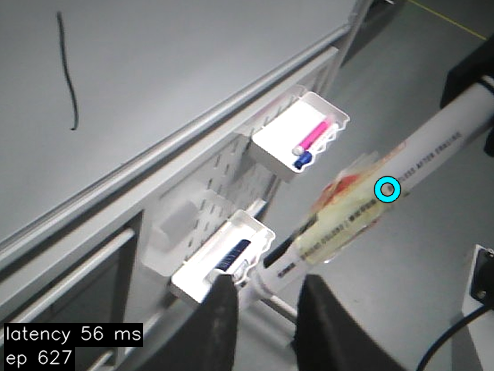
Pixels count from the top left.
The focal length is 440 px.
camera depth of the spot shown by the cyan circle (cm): 15.2
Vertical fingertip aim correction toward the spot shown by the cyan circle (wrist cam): up
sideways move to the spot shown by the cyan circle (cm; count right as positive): 4.1
